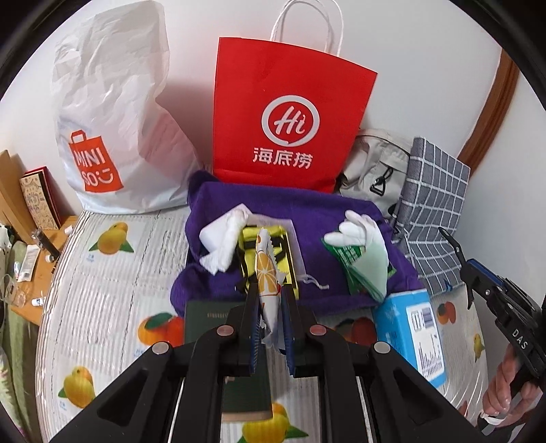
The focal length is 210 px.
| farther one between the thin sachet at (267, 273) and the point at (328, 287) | the point at (328, 287) |
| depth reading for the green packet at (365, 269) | 10.8 inches |
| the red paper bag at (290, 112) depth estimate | 10.2 inches |
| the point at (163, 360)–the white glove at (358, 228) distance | 12.3 inches |
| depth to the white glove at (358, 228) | 12.1 inches |
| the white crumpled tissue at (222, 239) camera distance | 10.5 inches |
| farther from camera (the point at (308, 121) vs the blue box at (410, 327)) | the point at (308, 121) |
